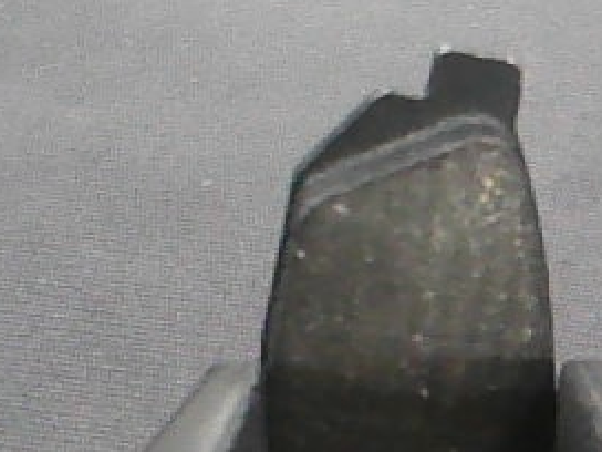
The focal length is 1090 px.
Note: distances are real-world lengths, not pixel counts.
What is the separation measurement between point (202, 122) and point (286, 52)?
6.1 centimetres

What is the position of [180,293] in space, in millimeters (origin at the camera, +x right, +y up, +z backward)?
(-44, -25, -415)

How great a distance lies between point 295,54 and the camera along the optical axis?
20.26 inches

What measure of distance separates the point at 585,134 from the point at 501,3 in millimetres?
105

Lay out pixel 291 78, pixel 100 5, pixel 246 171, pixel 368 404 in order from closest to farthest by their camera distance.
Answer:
pixel 368 404, pixel 246 171, pixel 291 78, pixel 100 5

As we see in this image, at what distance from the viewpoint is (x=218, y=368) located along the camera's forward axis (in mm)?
127

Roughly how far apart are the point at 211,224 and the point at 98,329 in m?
0.062

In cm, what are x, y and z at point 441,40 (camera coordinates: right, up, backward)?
(6.6, 8.8, -51.1)

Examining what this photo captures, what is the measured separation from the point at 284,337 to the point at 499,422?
2.6 cm

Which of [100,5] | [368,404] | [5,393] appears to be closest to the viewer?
[368,404]

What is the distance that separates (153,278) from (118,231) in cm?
3.1

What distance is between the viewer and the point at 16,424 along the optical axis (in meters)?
0.382

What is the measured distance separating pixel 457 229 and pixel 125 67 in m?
0.408

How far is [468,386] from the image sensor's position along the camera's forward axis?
0.125m

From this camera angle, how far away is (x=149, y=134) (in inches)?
18.99

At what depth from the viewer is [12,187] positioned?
46.7 cm

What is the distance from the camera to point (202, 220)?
1.449 ft

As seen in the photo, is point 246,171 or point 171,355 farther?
point 246,171

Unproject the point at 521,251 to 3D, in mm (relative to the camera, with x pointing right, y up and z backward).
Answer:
(26, -3, -129)

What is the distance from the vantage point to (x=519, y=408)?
12.5cm

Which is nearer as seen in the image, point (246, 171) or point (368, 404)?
point (368, 404)

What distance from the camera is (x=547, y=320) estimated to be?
12.8 cm
